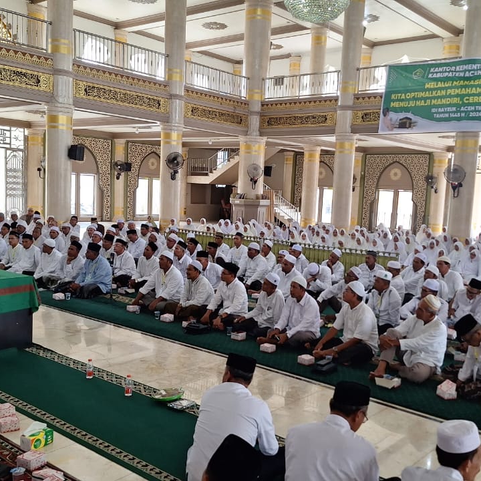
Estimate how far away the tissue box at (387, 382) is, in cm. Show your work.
Opposite edges: (374, 377), (400, 385)
Actual size ~ 22.2 cm
Size in pixels = sqrt((400 - 374)**2 + (385 - 377)**2) = 27 px
Focal length ~ 560 px
Distance = focal length * actual size / size in pixels = 560 * 22.2 / 27 = 460.4 cm
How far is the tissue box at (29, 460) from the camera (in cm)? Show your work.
Opposite edges: (16, 463), (46, 457)
Actual size ~ 17.0 cm
Size in pixels = sqrt((46 - 16)**2 + (463 - 457)**2) = 31 px
Distance = focal length * actual size / size in pixels = 560 * 17.0 / 31 = 307.1 cm
